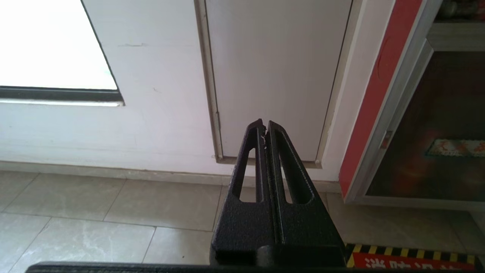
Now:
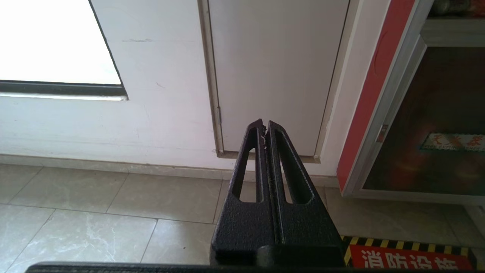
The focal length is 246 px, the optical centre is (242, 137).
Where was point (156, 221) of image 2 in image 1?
[154, 229]
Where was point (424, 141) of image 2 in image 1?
[430, 147]
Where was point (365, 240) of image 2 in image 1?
[368, 247]
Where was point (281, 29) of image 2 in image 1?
[281, 32]
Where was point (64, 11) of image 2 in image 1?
[58, 16]
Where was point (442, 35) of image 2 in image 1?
[449, 39]
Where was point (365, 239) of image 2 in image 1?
[368, 246]
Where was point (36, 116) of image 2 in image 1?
[31, 122]
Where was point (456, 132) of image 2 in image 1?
[463, 138]
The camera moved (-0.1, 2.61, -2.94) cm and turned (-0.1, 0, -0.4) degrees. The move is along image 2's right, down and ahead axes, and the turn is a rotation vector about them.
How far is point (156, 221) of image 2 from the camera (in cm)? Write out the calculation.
Match in image 1: (154, 229)
Lens distortion: small
Corrected for the turn = (154, 229) rotated by (0.1, 0, 0.4) degrees = (153, 228)
Disparity in y = 228 - 221 = 7 px, too small to triangulate
Depth by eye: about 129.9 cm
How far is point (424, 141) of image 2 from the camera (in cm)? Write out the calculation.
Match in image 1: (430, 147)
Lens distortion: small
Corrected for the turn = (430, 147) rotated by (0.1, 0, 0.4) degrees = (430, 148)
Disparity in y = 148 - 141 = 7 px, too small to triangulate
Depth by eye: about 93.7 cm
